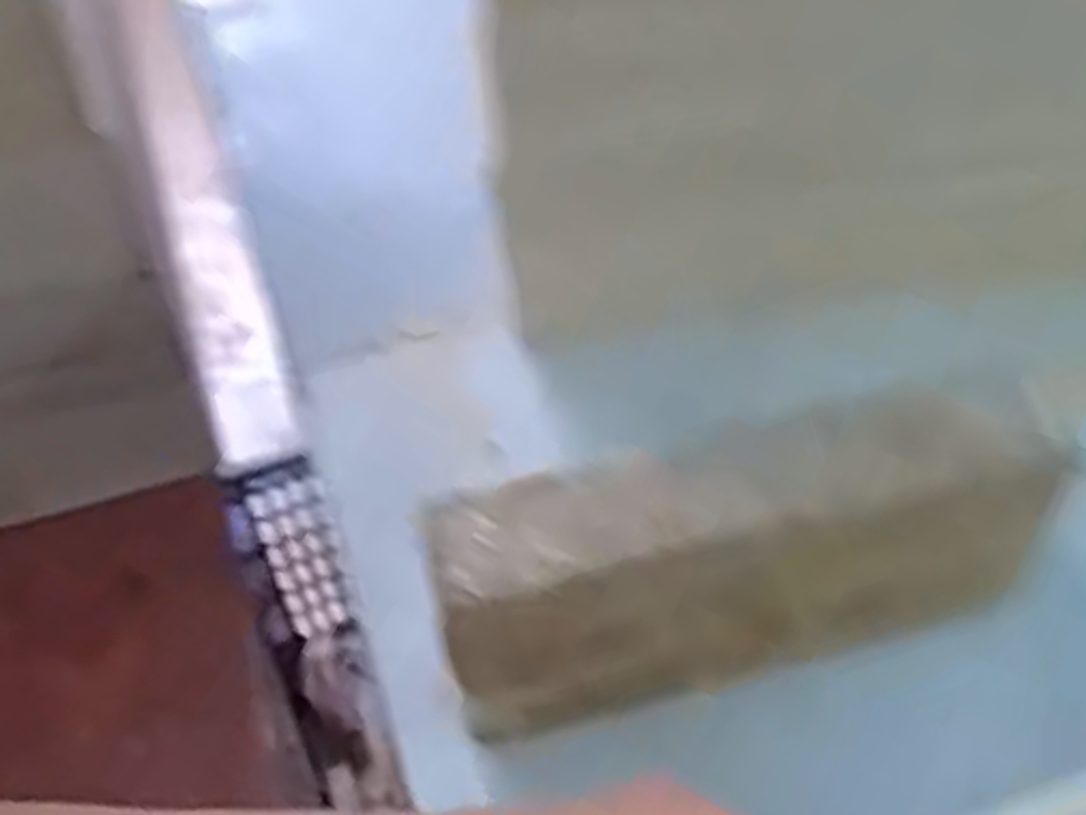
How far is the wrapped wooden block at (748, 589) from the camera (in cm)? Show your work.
Opposite edges: (441, 626), (1076, 467)
True span ≈ 22.5 cm
Apparent span = √((1076 − 441)² + (626 − 467)²) = 655 px
Focal length ≈ 1390 px
Depth = focal length × true span / apparent span = 1390 × 22.5 / 655 = 47.7 cm
